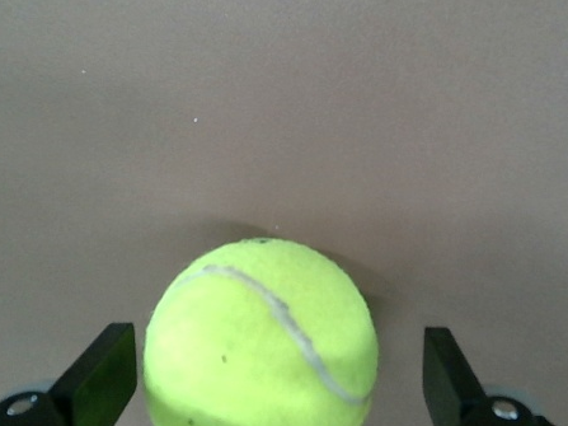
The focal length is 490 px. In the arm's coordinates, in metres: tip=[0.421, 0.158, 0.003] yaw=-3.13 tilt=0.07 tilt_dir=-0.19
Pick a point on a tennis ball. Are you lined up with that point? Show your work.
Tennis ball: pixel (261, 351)
Going straight down, the gripper lands at: (283, 338)
Offset right in the image ≈ -0.001 m
Offset up in the image ≈ 0.015 m, after correcting for the viewing angle (in raw pixels, the point is below the landing spot)
Image right, in the arm's axes = (cos(yaw), sin(yaw)) = (cos(-3.13), sin(-3.13)) = (-1.000, -0.012)
Image up, in the arm's axes = (-sin(yaw), cos(yaw)) = (0.012, -1.000)
Move = offset right · image right + offset up · image up = -0.001 · (-1.000, -0.012) + 0.015 · (0.012, -1.000) = (0.001, -0.015) m
Goal = tip + move = (0.421, 0.158) + (0.001, -0.015) = (0.422, 0.143) m
Length of the move = √(0.001² + (-0.015)²) = 0.015 m
Lined up (within 0.02 m)? 0.015 < 0.02, so yes
